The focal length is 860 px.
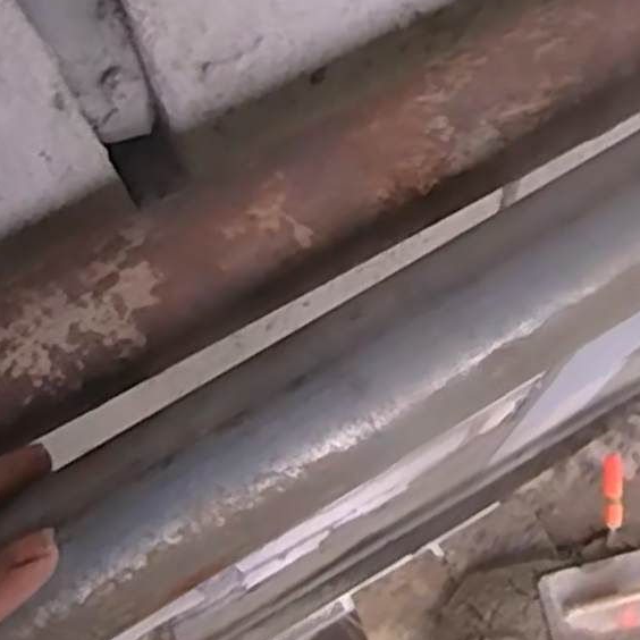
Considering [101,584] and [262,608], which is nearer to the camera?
[101,584]

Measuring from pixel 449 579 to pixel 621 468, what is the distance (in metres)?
0.39

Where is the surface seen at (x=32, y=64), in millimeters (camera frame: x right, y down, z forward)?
(-76, -67, 234)

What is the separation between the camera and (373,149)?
27.0 centimetres

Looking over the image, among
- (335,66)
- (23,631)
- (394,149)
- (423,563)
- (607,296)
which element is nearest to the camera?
(23,631)

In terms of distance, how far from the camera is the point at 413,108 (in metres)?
0.27

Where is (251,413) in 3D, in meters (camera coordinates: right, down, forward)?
(-0.018, 0.025, 0.227)

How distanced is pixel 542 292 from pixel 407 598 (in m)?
1.50

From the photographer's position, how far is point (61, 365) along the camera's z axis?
253 mm

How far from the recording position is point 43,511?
0.731 feet

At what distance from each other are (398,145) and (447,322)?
6.8 centimetres

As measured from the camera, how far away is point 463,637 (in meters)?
1.56

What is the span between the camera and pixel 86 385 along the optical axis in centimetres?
25.8

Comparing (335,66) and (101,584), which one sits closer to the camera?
(101,584)

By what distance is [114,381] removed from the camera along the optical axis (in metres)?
0.27

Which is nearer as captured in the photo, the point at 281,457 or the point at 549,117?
the point at 281,457

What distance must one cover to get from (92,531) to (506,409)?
1113 millimetres

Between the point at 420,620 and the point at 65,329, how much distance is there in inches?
58.55

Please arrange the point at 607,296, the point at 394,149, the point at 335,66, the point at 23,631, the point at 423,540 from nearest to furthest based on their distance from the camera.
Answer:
the point at 23,631 → the point at 607,296 → the point at 394,149 → the point at 335,66 → the point at 423,540

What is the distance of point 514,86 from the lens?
0.28m

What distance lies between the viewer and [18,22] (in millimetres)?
223

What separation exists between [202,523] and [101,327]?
0.221 ft

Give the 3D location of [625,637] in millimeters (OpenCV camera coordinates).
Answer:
(562, 583, 1549)
